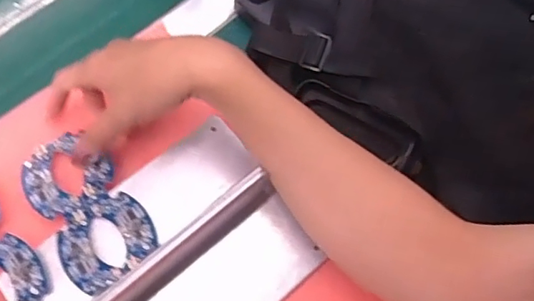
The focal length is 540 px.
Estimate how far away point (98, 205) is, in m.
0.393
